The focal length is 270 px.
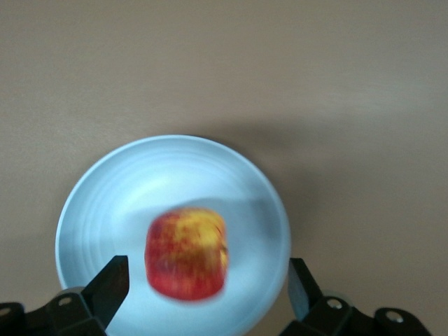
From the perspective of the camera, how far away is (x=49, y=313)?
0.097 meters

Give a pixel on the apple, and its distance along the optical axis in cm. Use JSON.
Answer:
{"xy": [186, 251], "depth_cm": 21.2}

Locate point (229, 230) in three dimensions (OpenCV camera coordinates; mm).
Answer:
(3, 57, 260)

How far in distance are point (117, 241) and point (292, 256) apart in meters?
0.172

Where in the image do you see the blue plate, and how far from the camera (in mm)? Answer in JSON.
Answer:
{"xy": [105, 203], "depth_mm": 240}

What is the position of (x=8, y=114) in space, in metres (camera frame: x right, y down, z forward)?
(-0.188, -0.048, 0.232)

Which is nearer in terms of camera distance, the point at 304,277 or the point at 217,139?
the point at 304,277

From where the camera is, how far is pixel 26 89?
9.12 inches

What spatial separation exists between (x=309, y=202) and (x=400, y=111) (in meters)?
0.132

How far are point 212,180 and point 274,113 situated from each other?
87mm

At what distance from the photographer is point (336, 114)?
26.7 centimetres

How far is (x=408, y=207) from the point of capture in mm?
288

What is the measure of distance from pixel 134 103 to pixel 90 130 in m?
0.046

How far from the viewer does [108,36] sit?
0.771 feet

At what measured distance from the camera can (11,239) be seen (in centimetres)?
24.4

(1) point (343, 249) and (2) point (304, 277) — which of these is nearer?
(2) point (304, 277)

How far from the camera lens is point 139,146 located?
231 mm

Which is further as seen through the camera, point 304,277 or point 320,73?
point 320,73

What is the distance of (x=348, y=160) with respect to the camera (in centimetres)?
27.4
